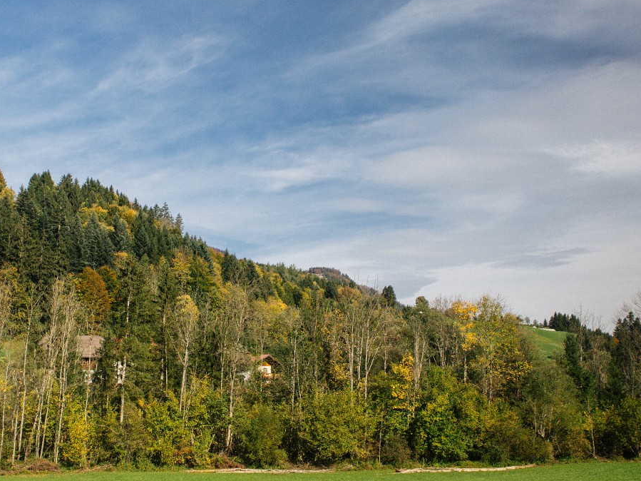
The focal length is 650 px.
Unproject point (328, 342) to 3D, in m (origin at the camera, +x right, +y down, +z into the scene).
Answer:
(0.34, 11.95, 78.51)

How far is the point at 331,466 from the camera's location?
2346 inches

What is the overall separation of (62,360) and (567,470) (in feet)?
140

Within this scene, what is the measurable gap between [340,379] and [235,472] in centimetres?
1915

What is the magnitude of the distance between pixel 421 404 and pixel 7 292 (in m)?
47.4

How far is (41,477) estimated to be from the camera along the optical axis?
45.9m

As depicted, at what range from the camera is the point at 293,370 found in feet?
219

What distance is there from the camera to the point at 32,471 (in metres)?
49.9

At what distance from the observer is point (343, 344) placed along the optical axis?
2915 inches

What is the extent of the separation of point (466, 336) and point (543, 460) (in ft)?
68.9

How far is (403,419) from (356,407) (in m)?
4.74

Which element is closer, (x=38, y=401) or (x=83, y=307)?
(x=38, y=401)

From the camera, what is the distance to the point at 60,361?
6012 centimetres

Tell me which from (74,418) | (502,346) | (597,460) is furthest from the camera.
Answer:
(502,346)

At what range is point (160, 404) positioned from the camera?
58173 mm

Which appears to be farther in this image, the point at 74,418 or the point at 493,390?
the point at 493,390

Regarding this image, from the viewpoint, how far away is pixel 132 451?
55.8 meters

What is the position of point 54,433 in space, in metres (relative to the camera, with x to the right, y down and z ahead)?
(-23.67, 17.12, 55.70)

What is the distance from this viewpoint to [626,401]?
67702 millimetres

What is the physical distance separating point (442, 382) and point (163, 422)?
26.6 meters

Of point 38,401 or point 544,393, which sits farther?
point 544,393

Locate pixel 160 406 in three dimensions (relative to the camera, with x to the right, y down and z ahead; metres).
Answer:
(-14.61, 14.85, 57.62)

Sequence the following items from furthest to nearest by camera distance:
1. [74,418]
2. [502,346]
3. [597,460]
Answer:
[502,346] > [597,460] > [74,418]
